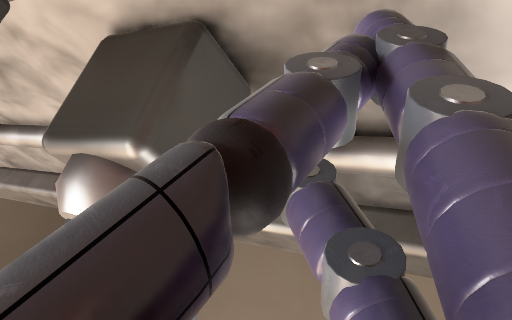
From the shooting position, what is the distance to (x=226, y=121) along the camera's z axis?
8.3 centimetres

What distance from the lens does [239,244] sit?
7.101ft

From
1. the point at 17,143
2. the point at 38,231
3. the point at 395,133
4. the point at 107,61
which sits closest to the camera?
the point at 395,133

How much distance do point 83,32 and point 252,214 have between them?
0.22m

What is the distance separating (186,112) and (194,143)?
127mm

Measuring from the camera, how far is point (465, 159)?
0.07 metres

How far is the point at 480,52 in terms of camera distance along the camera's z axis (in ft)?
0.57

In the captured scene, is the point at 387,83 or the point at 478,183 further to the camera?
the point at 387,83

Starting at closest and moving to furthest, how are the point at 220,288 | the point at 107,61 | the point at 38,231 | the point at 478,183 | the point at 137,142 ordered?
the point at 478,183, the point at 137,142, the point at 107,61, the point at 220,288, the point at 38,231

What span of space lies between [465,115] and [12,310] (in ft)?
0.25

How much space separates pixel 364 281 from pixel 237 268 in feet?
6.75

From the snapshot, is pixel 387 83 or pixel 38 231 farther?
pixel 38 231

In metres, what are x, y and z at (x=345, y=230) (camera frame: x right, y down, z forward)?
(0.025, 0.019, 0.119)

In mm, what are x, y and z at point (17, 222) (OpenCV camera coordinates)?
(-1427, 374, 2586)

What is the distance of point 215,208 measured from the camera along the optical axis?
6.5 cm

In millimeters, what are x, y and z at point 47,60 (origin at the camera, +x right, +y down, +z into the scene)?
(-145, -69, 301)

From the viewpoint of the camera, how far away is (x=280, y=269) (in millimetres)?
1985

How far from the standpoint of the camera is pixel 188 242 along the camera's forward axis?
6.1 cm

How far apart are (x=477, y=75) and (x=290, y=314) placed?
5.932 ft

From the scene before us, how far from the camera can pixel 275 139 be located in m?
0.08

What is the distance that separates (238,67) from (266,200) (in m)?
0.17

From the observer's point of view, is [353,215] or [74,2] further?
[74,2]

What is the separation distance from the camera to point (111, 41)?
23.3cm
